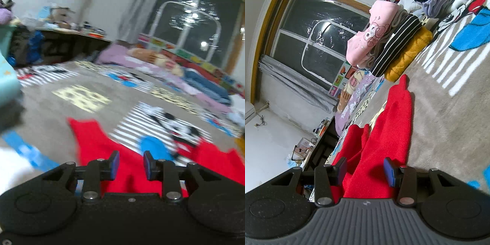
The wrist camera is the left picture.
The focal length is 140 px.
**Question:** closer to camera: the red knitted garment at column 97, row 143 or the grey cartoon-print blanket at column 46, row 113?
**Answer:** The red knitted garment sits closer.

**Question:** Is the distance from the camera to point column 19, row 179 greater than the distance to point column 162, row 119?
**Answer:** Nope.

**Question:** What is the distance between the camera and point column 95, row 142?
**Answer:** About 0.233 m from the camera.

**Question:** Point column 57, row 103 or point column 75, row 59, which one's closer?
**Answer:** Looks like point column 57, row 103.

